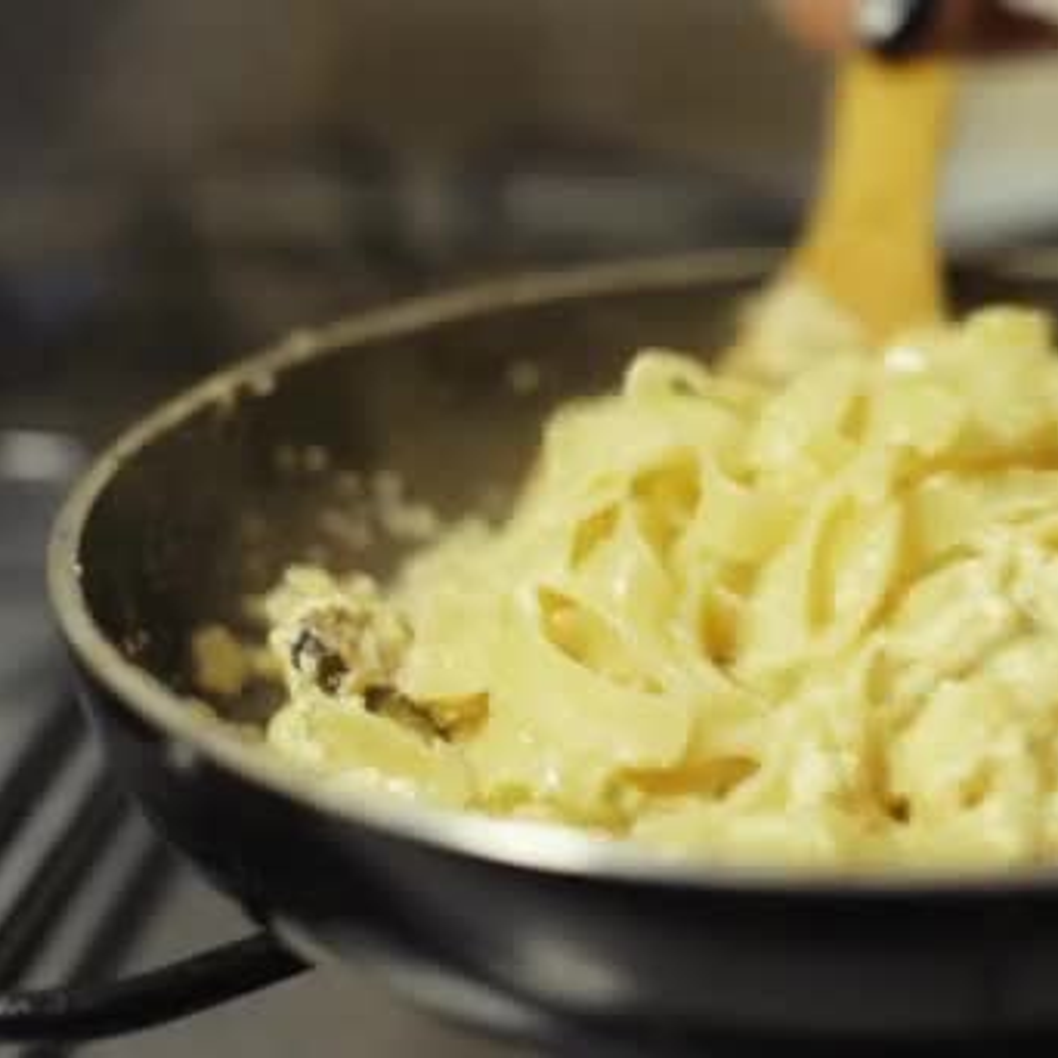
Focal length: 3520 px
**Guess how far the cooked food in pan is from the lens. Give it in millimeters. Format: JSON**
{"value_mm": 572}

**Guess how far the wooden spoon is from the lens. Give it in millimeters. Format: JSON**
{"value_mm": 716}

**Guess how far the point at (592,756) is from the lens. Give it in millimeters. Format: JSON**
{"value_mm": 560}

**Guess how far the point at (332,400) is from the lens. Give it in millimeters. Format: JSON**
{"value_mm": 678}

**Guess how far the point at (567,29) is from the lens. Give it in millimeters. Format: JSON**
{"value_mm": 960}

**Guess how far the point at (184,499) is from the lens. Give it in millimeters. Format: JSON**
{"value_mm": 637}

